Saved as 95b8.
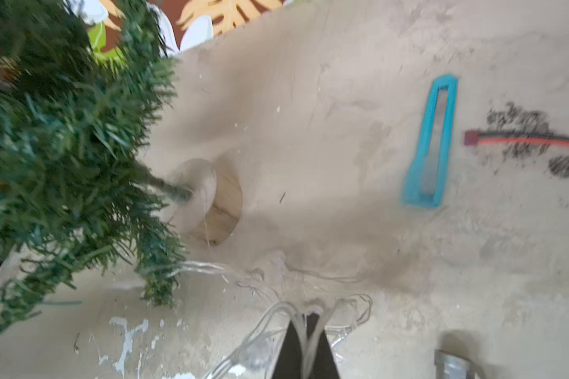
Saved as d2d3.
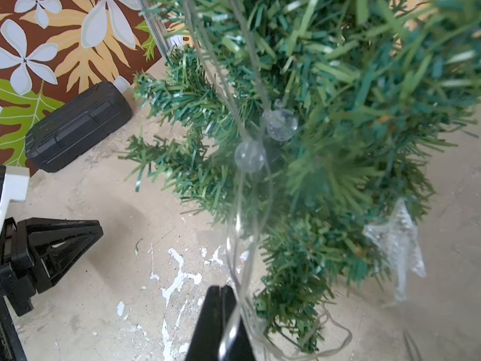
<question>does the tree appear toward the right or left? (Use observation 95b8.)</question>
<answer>Left.</answer>
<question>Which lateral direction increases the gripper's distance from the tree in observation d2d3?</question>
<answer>Left.</answer>
